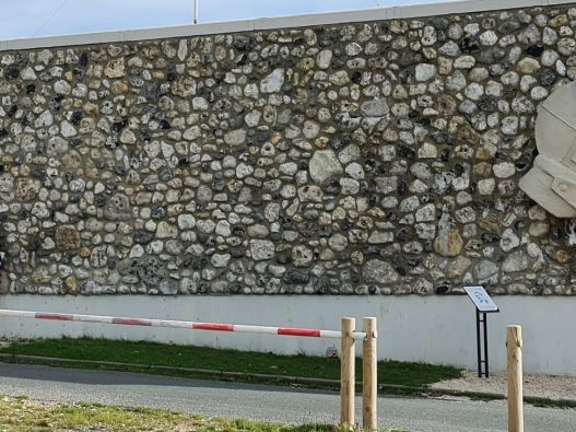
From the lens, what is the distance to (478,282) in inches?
573

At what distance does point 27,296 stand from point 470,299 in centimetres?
493

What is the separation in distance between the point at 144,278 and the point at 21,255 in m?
1.50

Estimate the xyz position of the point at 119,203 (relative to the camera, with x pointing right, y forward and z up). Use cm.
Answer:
(-181, 1563, 13)

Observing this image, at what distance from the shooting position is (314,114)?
14944mm

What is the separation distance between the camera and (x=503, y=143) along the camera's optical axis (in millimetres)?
14425

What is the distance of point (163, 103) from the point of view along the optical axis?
15.4 m

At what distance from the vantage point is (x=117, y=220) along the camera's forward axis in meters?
15.6

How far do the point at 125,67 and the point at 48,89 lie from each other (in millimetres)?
945

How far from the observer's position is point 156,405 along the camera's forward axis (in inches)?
385

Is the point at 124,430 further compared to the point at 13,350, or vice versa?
the point at 13,350

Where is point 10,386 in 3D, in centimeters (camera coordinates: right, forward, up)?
(-204, 1066, -126)

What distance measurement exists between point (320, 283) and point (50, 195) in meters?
3.19

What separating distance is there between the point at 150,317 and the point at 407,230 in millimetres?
2935

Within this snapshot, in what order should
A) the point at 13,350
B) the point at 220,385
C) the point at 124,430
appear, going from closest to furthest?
the point at 124,430 → the point at 220,385 → the point at 13,350

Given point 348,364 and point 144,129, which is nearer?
point 348,364

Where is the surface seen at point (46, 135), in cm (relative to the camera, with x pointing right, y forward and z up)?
(-264, 1586, 88)

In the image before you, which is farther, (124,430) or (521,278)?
(521,278)

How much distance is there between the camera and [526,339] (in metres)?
14.6

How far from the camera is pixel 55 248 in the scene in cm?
1587

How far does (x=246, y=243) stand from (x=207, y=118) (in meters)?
1.36

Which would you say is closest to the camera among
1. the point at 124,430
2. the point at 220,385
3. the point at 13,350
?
the point at 124,430

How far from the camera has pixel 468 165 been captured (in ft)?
47.7
